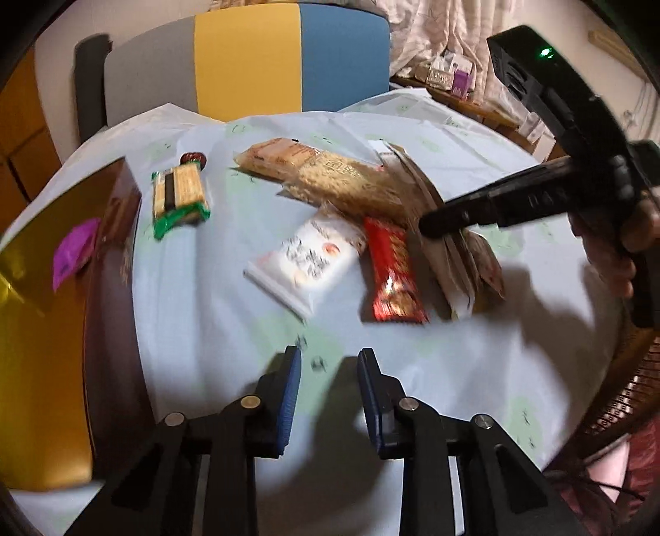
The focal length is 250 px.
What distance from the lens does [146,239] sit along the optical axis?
17.0cm

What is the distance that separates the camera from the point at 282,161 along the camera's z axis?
0.689ft

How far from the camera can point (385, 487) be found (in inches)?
3.65

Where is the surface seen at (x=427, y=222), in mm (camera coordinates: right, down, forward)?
(64, -42, 149)

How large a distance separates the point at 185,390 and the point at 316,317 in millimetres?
86

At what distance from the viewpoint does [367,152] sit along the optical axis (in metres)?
0.288

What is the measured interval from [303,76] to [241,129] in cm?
64.9

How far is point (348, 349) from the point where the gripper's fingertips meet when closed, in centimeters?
1.3

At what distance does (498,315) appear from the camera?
0.158m

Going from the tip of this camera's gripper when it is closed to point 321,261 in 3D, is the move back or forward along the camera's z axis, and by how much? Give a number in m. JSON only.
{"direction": "forward", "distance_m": 0.023}

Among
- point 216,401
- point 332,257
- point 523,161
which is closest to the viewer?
point 216,401

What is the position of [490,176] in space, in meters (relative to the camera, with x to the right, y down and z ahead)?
(0.262, -0.179, 0.316)

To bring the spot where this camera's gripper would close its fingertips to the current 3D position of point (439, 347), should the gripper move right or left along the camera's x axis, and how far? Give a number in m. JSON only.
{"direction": "right", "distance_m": 0.069}

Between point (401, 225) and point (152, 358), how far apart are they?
0.194 meters

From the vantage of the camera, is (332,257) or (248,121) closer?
(332,257)

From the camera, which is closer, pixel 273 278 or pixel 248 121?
pixel 273 278

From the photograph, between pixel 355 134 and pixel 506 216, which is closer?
pixel 506 216

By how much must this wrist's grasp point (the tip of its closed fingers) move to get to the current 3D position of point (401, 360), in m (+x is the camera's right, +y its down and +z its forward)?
(0.042, 0.006, 0.004)

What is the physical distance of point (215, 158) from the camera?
25.2 cm

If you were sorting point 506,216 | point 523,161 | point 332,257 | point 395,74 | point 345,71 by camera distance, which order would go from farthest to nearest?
point 395,74 → point 345,71 → point 523,161 → point 332,257 → point 506,216

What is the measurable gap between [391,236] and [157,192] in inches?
8.09

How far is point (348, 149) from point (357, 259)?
193 millimetres

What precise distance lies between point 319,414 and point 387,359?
0.049 metres

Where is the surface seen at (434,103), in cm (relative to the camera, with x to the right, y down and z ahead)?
(37.7, -65.0, 66.1)

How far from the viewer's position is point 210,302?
145 millimetres

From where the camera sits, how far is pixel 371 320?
0.485 ft

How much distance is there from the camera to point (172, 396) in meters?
0.109
